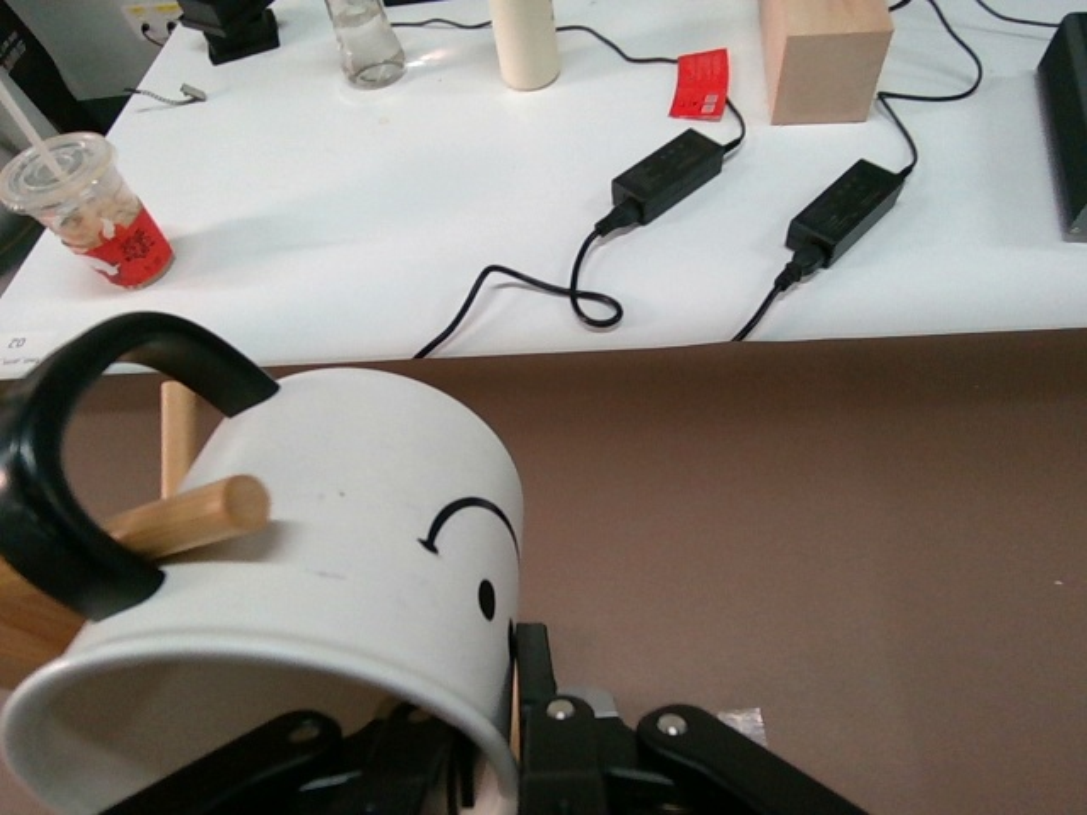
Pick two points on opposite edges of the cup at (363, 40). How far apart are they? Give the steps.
Real size ≈ 6.6 cm
Opposite edges: (340, 47), (394, 33)
Size in pixels = √((394 − 340)² + (47 − 33)²) = 56 px
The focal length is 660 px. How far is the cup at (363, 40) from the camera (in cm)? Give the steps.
Depth = focal length × real size ÷ size in pixels = 660 × 6.6 ÷ 56 = 77.8 cm
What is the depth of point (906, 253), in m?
0.559
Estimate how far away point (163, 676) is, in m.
0.147
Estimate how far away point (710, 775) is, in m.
0.098
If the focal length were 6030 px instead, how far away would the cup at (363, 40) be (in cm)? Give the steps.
Depth = focal length × real size ÷ size in pixels = 6030 × 6.6 ÷ 56 = 710.7 cm
